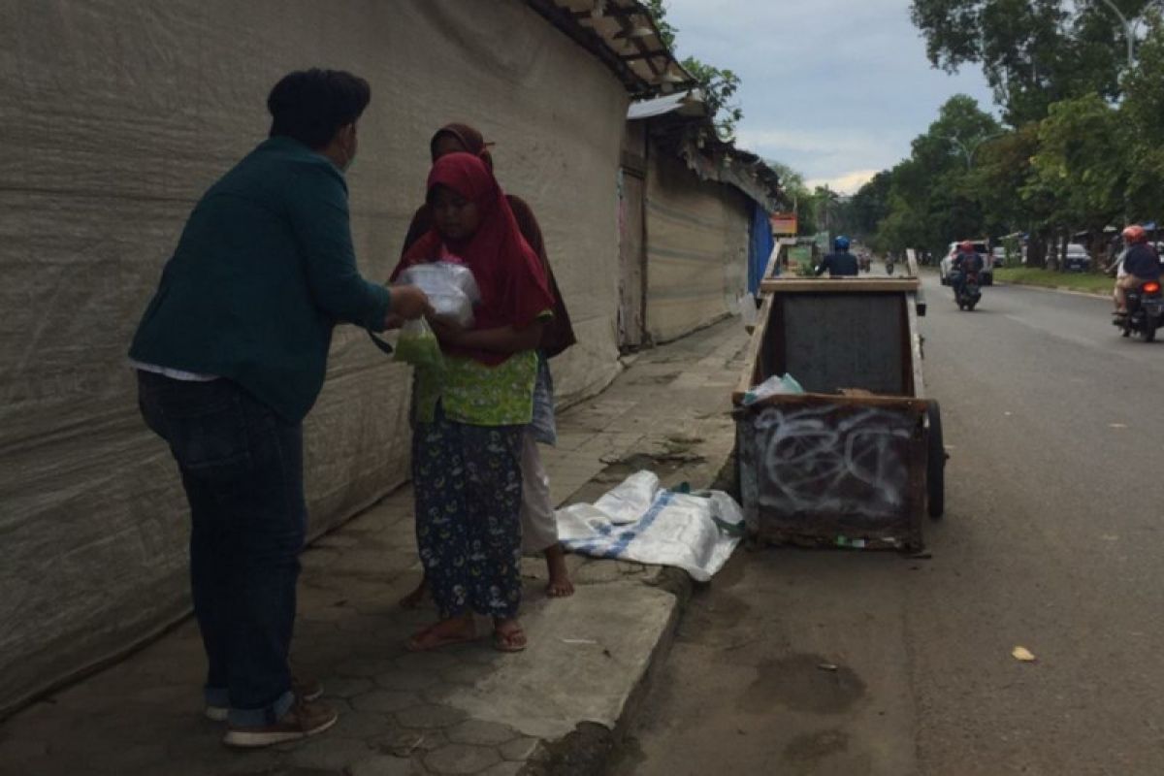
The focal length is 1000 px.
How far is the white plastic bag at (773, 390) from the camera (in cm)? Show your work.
Edge pixels: (742, 401), (804, 389)
True span ~ 32.1 cm
Span in pixels = sqrt((804 - 742)**2 + (401 - 389)**2) = 63 px
Depth = focal length * true span / span in pixels = 1000 * 32.1 / 63 = 509.5 cm
